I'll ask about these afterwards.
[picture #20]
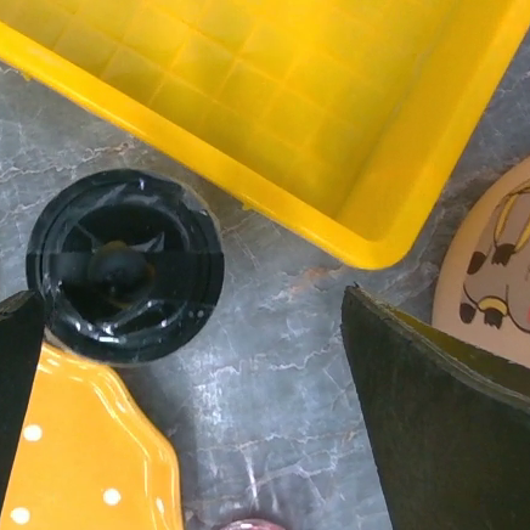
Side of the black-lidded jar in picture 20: left.
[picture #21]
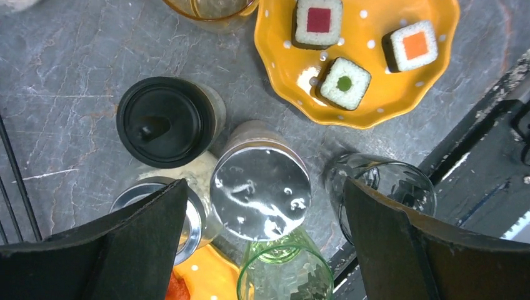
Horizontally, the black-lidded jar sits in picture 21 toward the left.
